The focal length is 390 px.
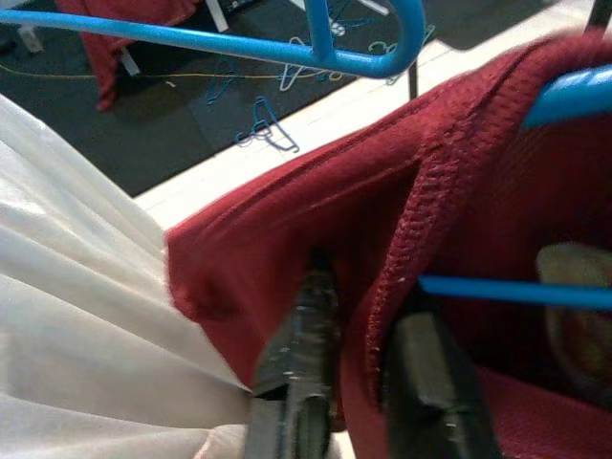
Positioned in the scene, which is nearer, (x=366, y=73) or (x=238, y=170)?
(x=366, y=73)

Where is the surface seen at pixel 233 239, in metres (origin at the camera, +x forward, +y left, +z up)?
(0.100, 0.019, -0.003)

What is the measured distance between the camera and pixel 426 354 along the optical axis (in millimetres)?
62

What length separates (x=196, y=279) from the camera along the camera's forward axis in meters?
0.104

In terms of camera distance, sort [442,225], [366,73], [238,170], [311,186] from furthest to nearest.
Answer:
1. [238,170]
2. [366,73]
3. [311,186]
4. [442,225]

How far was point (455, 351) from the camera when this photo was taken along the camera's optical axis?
6.3 centimetres

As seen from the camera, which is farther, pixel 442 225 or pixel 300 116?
pixel 300 116

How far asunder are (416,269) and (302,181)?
3.0cm

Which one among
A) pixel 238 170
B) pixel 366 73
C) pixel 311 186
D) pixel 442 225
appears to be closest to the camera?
pixel 442 225

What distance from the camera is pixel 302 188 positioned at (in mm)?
82

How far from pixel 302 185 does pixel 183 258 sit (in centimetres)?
4.4

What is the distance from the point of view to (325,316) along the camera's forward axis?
0.071 meters

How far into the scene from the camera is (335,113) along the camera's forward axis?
3.926ft

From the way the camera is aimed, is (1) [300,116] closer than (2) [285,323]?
No

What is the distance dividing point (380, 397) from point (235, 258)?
0.166 ft

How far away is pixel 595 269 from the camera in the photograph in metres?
0.100

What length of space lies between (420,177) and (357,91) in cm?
125.5

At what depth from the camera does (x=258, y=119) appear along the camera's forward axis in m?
1.245

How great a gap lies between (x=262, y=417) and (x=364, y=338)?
0.026 m

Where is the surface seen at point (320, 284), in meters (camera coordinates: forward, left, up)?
(0.077, -0.002, -0.011)

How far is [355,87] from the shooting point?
4.084 ft

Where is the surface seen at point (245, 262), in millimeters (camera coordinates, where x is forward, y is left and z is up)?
(104, 17, -9)
